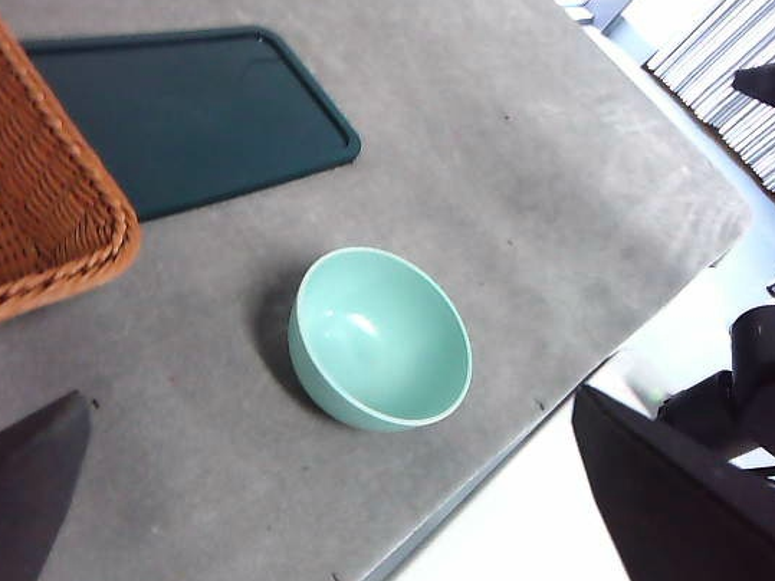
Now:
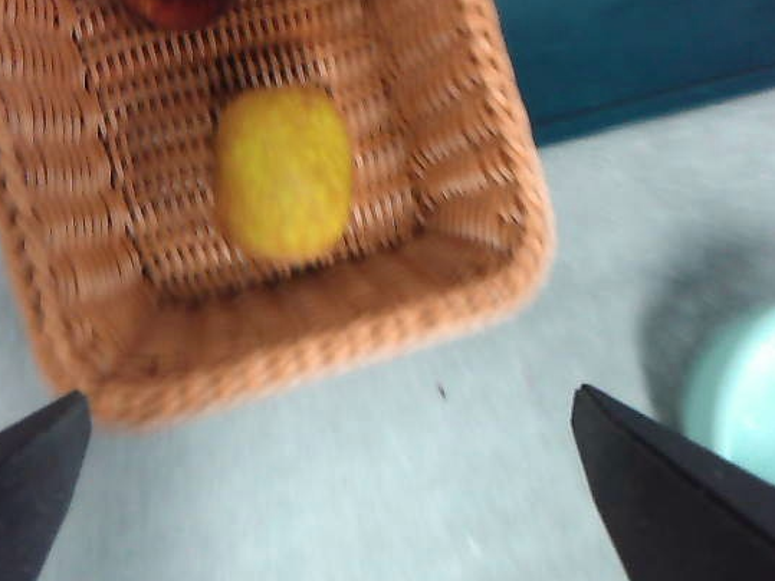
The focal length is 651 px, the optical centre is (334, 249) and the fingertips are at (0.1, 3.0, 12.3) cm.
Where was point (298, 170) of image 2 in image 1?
out of view
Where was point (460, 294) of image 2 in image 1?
[73, 266]
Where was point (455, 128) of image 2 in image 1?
[50, 181]
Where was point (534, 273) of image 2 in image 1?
[130, 247]
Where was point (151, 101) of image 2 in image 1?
out of view
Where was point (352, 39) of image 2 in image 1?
out of view
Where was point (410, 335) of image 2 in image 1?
[30, 293]
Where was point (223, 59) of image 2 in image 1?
out of view
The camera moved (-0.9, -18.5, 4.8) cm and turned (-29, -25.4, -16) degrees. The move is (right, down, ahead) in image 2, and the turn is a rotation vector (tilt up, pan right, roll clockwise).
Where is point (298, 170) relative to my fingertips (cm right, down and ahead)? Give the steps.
In image 1: out of view, so can't triangulate
Depth ~ 24.7 cm
Right of the camera = (x - centre x) * depth / focal length = (298 - 334) * 24.7 / 651 = -1.4 cm
Down from the camera = (y - centre y) * depth / focal length = (170 - 249) * 24.7 / 651 = -3.0 cm
From the fingertips = (right, down, depth) - fingertips = (-1.4, -3.0, 24.7) - (0.1, 3.0, 12.3) = (-1.5, -6.0, 12.4) cm
Would closing now pinch that exact spot? no
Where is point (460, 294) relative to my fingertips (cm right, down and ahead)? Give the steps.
In image 1: (73, 266)
Lens distortion: small
Corrected for the turn = (73, 266) rotated by (29, 25.4, 16) degrees = (418, -119)
Parallax in y = -119 - 294 = -413 px
Pixels from centre = -119 - 249 = -368 px
Depth = (focal length * move down - pixels from centre * move ahead) / parallax = (651 * (-18.5) - (-368) * 4.8) / (-413) = (-12043.5 - (-1766.4)) / (-413) = -10277.1 / (-413) = 24.9 cm
Right of the camera = (x - centre x) * depth / focal length = (460 - 334) * 24.9 / 651 = 4.8 cm
Down from the camera = (y - centre y) * depth / focal length = (294 - 249) * 24.9 / 651 = 1.7 cm
From the fingertips = (right, down, depth) - fingertips = (4.8, 1.7, 24.9) - (0.1, 3.0, 12.3) = (4.7, -1.3, 12.6) cm
Would closing now pinch that exact spot? no
